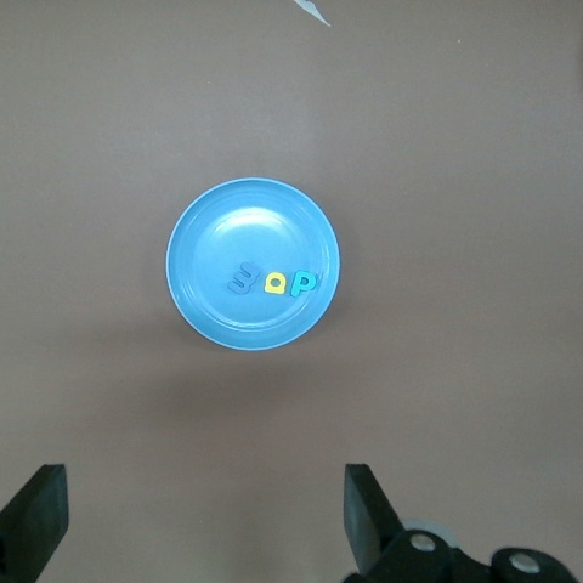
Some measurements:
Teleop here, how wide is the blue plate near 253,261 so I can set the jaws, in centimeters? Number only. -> 20
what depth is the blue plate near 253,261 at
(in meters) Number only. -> 0.55
